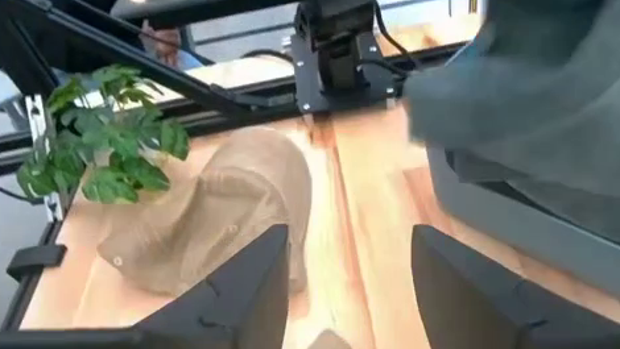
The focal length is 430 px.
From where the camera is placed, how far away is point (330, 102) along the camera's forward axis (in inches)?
21.24

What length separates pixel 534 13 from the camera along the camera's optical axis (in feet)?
0.797

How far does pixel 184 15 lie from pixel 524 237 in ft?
2.223

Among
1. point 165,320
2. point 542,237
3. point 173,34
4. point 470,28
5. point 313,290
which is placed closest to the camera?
point 165,320

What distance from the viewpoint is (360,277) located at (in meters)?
0.386

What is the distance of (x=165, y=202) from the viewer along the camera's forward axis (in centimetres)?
41.3

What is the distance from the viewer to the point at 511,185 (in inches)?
12.82

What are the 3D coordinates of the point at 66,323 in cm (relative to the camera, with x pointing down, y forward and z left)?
(14.1, 40.6, 23.1)

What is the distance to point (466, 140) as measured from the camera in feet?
0.921

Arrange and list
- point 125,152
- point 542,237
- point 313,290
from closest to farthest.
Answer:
point 542,237
point 313,290
point 125,152

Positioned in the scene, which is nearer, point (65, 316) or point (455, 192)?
point (455, 192)

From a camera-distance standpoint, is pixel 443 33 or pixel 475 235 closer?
pixel 475 235

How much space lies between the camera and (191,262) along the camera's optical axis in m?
0.401

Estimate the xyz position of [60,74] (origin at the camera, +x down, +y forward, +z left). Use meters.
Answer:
(-0.114, 0.486, 0.285)

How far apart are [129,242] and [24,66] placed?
252 millimetres

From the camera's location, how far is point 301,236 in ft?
1.341

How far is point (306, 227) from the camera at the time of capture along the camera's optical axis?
42.8cm

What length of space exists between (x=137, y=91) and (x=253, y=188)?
0.647 feet

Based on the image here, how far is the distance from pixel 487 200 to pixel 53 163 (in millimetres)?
426

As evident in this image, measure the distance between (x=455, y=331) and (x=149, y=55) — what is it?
0.499 metres

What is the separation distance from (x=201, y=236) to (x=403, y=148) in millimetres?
244

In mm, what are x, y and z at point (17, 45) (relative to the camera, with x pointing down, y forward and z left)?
(-139, 457, 314)
